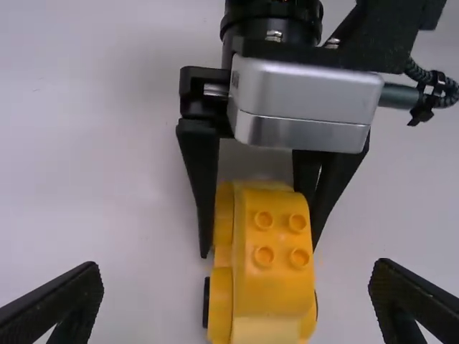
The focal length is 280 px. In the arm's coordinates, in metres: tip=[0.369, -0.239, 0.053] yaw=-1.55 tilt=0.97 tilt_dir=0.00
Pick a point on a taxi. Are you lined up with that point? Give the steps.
Taxi: pixel (272, 250)
Spot straight below the gripper: (235, 290)
Gap right in the picture ≈ 0.016 m
Gap up in the picture ≈ 0.016 m
Picture right, in the arm's axes = (cos(yaw), sin(yaw)) = (cos(-1.55), sin(-1.55)) = (0.021, -1.000)
Picture up, in the arm's axes = (-sin(yaw), cos(yaw)) = (1.000, 0.021)
Move = gap right * picture right + gap up * picture up = 0.016 * (0.021, -1.000) + 0.016 * (1.000, 0.021) = (0.016, -0.016) m
Target = tip + move = (0.369, -0.239) + (0.016, -0.016) = (0.385, -0.255) m
Length of the move = sqrt(0.016^2 + (-0.016)^2) = 0.023 m
Lined up (within 0.02 m)? 0.023 >= 0.02, so no
